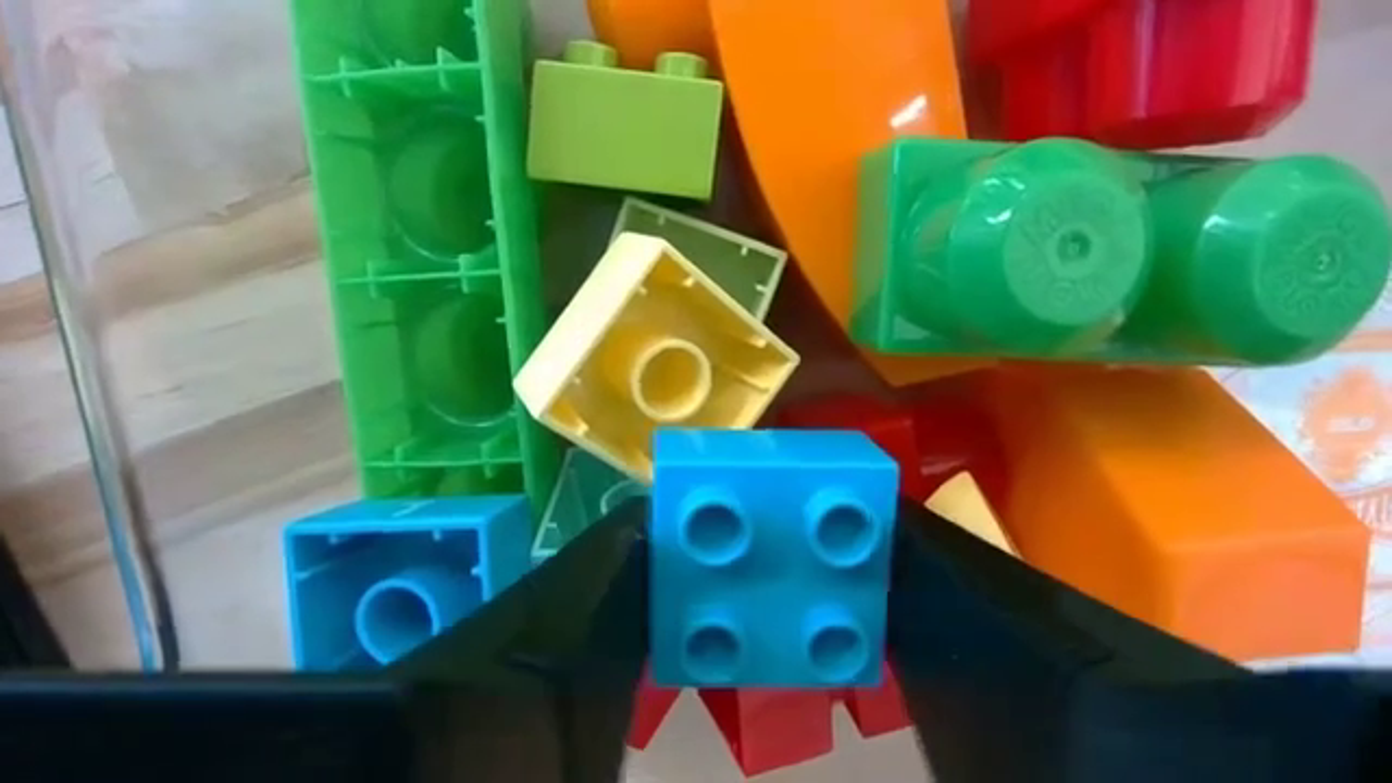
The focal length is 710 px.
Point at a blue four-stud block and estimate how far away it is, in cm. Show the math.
Position in the image: (775, 553)
Endpoints: (649, 560), (890, 560)
Span in pixels = 890 − 649 = 241 px
True span ≈ 3.1 cm
Depth = focal length × true span ÷ span in pixels = 710 × 3.1 ÷ 241 = 9.1 cm
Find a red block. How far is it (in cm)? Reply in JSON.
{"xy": [760, 714], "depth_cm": 12.5}
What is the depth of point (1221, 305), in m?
0.087
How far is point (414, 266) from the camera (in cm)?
12.6
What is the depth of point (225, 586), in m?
0.175
